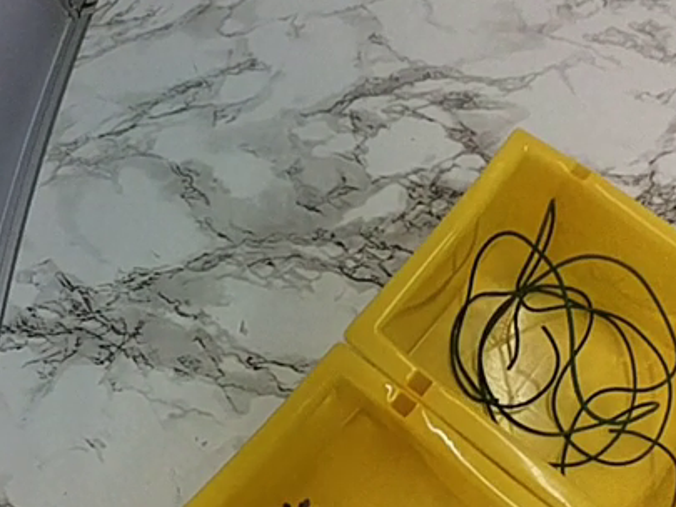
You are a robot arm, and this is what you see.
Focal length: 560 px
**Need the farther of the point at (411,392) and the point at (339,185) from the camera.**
The point at (339,185).

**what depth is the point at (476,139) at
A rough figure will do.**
0.33m.

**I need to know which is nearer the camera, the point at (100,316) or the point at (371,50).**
The point at (100,316).

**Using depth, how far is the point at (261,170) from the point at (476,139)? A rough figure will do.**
0.13m.

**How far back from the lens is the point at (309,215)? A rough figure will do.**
0.32m.

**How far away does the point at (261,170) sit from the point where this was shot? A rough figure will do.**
0.34m.

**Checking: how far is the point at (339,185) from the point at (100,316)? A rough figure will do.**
0.16m.

